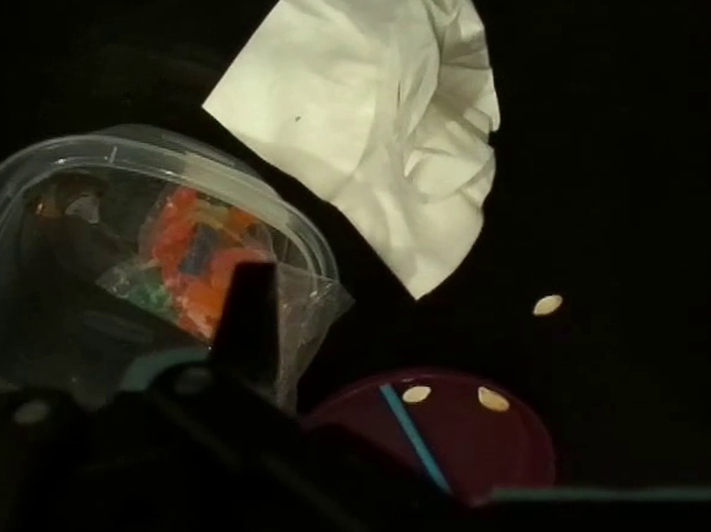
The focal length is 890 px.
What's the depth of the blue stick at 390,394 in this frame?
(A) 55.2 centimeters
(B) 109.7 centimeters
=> (A)
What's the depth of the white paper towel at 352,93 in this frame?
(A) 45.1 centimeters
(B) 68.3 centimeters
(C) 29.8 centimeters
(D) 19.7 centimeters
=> (A)
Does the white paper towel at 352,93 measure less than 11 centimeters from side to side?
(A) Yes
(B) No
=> (B)
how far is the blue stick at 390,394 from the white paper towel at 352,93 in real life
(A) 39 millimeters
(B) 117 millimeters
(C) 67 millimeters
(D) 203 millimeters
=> (D)
